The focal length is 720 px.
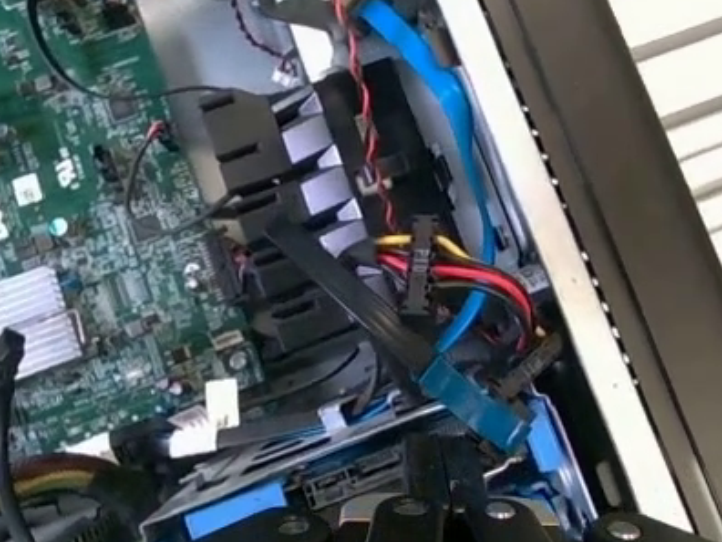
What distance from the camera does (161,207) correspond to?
0.340m

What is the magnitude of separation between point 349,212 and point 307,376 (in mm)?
105

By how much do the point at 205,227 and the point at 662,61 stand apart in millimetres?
256

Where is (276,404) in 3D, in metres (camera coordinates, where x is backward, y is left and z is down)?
(-0.333, 0.039, 0.061)

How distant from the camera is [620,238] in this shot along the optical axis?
18.3cm

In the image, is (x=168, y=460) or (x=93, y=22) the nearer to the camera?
(x=168, y=460)

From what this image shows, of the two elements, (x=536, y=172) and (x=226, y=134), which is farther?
(x=226, y=134)

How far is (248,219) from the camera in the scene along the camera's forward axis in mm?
263

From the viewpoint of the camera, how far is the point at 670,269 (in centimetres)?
18.2

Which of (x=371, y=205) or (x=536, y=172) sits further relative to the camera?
(x=371, y=205)

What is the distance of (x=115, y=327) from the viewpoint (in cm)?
33.4

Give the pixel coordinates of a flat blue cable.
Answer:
[431, 77]

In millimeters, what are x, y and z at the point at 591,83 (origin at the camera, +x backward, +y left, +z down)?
(-187, -61, -50)

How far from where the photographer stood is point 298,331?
0.259 metres

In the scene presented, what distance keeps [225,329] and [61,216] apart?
94 mm

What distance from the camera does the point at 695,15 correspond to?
0.379m

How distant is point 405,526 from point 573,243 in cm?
10.5

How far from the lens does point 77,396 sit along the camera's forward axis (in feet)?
1.086
